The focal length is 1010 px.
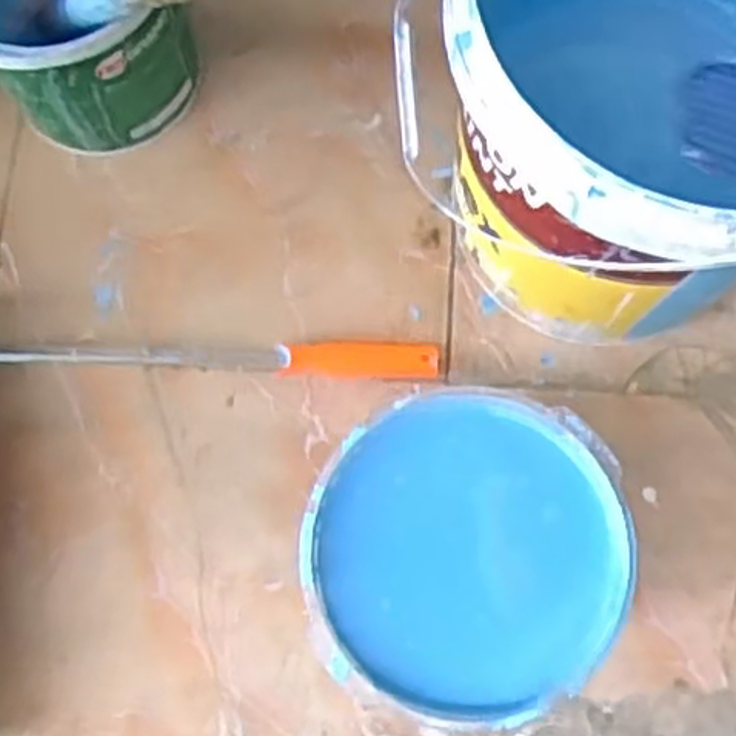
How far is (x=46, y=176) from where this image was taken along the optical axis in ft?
3.037

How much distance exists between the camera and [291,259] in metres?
0.910

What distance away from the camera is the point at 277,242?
2.997 feet

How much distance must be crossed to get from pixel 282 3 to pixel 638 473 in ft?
1.798

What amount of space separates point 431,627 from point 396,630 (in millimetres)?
23

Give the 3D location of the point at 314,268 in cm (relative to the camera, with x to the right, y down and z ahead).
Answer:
(-4.8, -9.0, 91.1)

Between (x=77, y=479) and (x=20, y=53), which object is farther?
(x=77, y=479)

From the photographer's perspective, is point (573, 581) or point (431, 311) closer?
point (573, 581)

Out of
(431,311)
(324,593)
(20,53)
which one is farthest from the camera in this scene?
(431,311)

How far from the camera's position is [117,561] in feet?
2.841

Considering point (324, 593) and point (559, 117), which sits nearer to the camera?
point (324, 593)

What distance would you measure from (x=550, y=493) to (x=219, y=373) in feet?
1.085

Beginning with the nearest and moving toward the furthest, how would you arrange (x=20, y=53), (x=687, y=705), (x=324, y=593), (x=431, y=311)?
(x=324, y=593) < (x=20, y=53) < (x=687, y=705) < (x=431, y=311)

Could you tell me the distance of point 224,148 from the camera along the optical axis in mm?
935

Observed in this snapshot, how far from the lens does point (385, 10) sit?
3.113 feet

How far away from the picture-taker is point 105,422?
2.904 feet

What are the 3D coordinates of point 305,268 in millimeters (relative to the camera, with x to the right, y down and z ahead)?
(-56, -90, 911)

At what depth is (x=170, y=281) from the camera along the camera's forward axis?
0.913 meters

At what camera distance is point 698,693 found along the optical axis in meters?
0.819

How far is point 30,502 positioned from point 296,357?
0.254m

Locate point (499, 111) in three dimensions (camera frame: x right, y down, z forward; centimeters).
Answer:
(7.3, -14.2, 54.8)

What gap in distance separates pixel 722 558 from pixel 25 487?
58.7cm

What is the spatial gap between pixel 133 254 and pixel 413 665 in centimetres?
45.7
